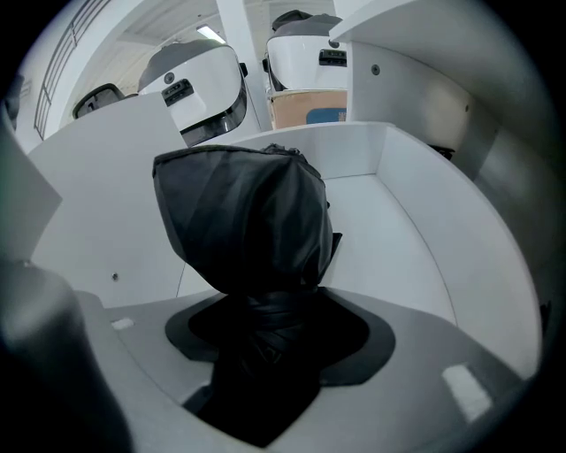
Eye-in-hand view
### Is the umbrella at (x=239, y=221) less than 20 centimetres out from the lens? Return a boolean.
true

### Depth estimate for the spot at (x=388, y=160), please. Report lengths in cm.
14.3 centimetres

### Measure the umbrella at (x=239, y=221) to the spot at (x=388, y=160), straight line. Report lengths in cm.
20.3 centimetres

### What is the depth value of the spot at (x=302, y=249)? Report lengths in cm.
8.0 centimetres

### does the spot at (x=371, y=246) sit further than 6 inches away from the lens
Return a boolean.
false

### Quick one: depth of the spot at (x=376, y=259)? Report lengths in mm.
110 millimetres

